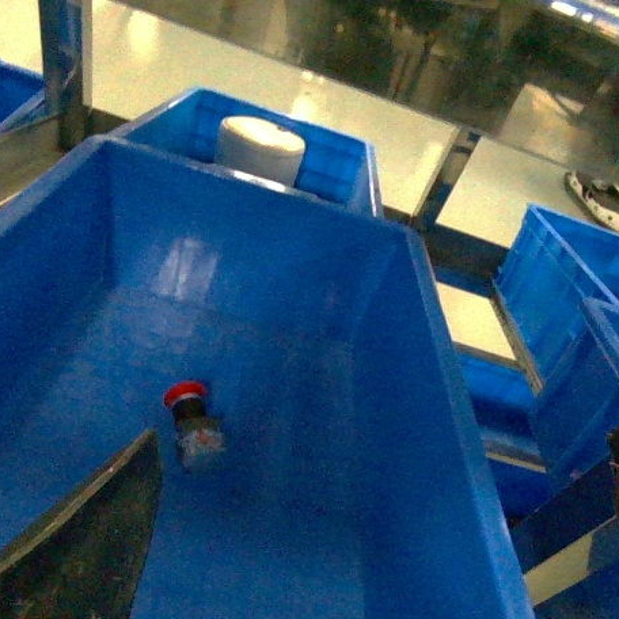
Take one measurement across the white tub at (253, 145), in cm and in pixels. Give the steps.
Physical size ≈ 14.0 cm
Edge pixels: (217, 134), (301, 161)
Apparent size = √((301 − 217)² + (161 − 134)²) = 88 px
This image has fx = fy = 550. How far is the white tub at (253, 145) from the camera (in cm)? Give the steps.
Depth = focal length × physical size ÷ apparent size = 550 × 14.0 ÷ 88 = 87.5 cm
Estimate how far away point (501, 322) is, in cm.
100.5
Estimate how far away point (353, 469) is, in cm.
53.1
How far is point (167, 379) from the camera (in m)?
0.548
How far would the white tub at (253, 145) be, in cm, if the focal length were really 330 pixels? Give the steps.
Depth = focal length × physical size ÷ apparent size = 330 × 14.0 ÷ 88 = 52.5 cm
